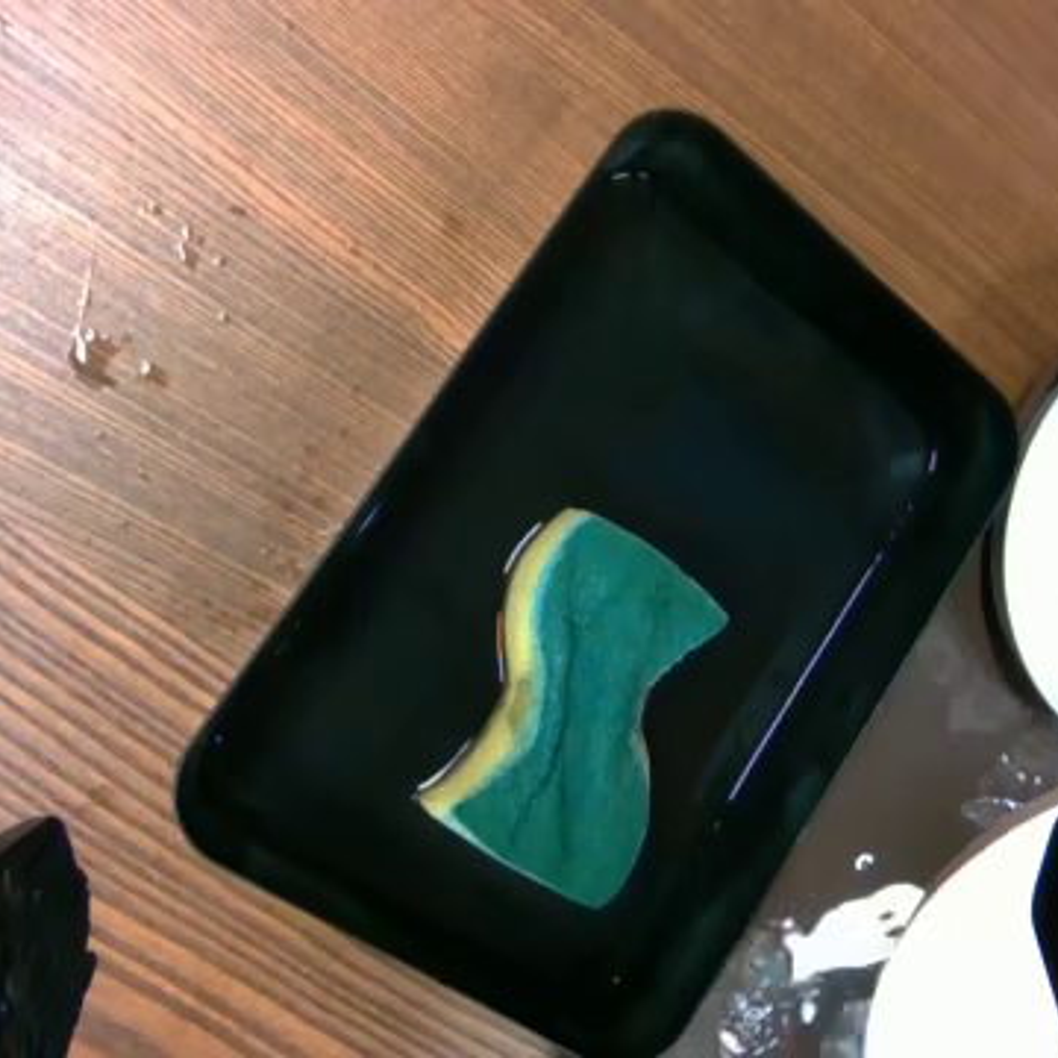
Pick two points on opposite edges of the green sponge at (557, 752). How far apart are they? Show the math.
True span ≈ 11.9 cm
Edge pixels: (511, 865), (644, 544)
Span in the image = √((644 − 511)² + (865 − 544)²) = 347 px
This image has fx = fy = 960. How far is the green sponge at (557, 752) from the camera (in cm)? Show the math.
Depth = focal length × true span ÷ span in the image = 960 × 11.9 ÷ 347 = 32.9 cm
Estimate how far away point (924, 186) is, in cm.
37.6
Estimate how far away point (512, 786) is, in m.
0.326
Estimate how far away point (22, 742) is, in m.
0.287
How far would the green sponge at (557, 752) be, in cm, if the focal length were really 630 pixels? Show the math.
Depth = focal length × true span ÷ span in the image = 630 × 11.9 ÷ 347 = 21.6 cm
